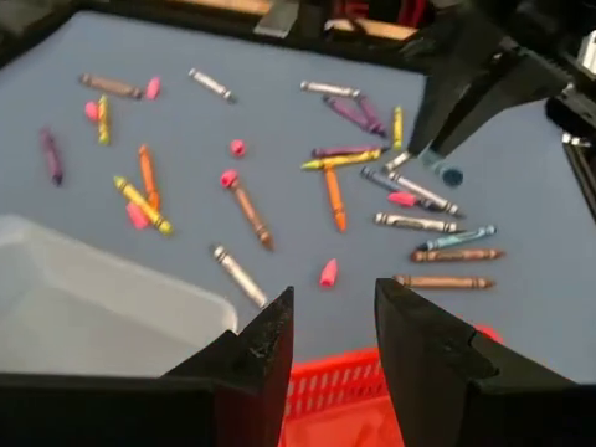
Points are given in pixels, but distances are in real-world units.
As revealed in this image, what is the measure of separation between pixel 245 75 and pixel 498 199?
35.4 cm

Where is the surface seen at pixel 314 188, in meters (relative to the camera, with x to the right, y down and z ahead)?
(0.016, -0.036, 0.410)

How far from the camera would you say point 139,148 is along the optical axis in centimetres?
42.2

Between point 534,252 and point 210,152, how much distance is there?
0.339 metres

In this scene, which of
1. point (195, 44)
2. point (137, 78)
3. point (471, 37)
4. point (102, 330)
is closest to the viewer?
point (471, 37)

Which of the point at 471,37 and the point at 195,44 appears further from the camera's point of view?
the point at 195,44

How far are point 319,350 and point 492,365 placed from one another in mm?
242

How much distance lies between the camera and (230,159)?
426 millimetres

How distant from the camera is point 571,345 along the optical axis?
32.2 centimetres

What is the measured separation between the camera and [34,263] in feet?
0.923

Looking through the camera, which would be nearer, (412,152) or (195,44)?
(412,152)

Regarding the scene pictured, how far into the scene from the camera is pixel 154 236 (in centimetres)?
34.5

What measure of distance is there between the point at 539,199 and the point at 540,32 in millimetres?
266

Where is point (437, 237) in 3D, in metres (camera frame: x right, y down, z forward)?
(0.132, 0.014, 0.384)

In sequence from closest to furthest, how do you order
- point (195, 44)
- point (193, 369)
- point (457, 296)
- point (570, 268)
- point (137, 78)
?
point (193, 369) → point (457, 296) → point (570, 268) → point (137, 78) → point (195, 44)

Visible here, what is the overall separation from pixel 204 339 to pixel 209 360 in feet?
0.744

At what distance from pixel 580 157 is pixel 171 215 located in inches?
19.45

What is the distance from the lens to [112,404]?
0.035 metres

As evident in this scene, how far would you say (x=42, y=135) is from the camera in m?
0.415

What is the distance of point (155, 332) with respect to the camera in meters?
0.286

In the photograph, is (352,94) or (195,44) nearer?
(352,94)

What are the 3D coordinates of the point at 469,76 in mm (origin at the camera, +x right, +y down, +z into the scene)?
(94, -80, 222)

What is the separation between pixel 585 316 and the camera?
1.128 ft
